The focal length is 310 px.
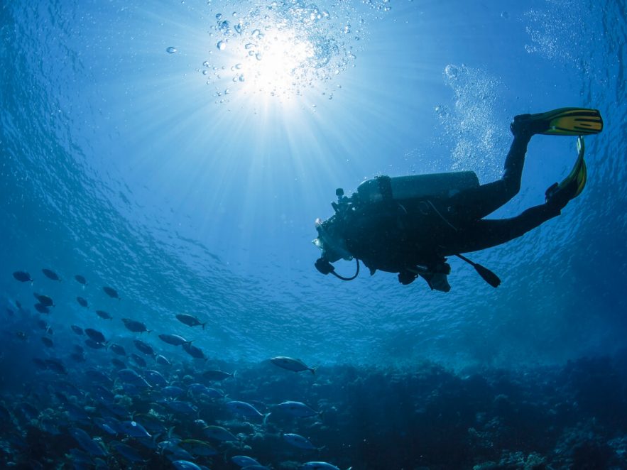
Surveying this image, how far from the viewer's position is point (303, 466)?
261 inches

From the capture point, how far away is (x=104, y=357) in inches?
919

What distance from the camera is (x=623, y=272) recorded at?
2729 cm

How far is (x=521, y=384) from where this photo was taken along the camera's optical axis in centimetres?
1864

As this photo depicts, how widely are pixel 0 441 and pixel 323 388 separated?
13.0m

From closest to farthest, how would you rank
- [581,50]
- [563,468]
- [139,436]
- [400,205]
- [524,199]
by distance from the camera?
[400,205]
[139,436]
[563,468]
[581,50]
[524,199]

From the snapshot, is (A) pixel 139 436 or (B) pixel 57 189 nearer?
(A) pixel 139 436

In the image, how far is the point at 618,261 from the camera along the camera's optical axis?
2600cm

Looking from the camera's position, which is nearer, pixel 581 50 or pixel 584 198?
pixel 581 50

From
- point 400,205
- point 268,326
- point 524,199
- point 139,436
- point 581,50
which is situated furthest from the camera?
point 268,326

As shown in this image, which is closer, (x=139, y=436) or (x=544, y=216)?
(x=544, y=216)

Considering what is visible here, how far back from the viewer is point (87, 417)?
29.0 ft

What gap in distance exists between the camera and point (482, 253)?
2055cm

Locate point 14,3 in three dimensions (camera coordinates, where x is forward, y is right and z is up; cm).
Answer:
(1288, -1307, 1012)

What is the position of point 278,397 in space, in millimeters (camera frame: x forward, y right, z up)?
(15433, -1776, -8101)

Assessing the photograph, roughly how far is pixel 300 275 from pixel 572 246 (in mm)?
19604

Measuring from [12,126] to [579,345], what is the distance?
60.2m

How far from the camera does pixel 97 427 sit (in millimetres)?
10156

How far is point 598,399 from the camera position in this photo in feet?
56.6

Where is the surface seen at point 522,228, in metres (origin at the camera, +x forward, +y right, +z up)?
(4.50, 2.90, 0.09)

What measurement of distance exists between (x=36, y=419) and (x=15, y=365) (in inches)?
588

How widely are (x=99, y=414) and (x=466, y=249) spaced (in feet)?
38.7

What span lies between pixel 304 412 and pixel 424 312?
2140cm
